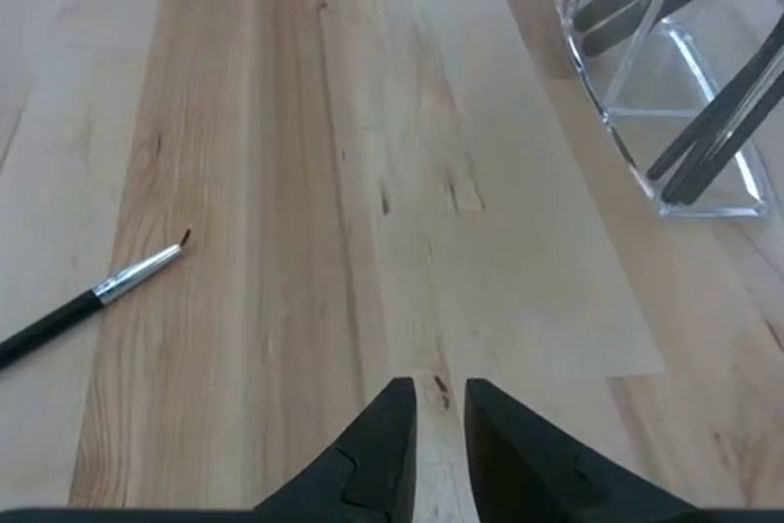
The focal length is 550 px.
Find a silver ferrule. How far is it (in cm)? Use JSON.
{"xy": [136, 274], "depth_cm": 17.3}
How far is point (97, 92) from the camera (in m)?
0.221
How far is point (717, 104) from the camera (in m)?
0.190
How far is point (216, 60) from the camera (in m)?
0.238
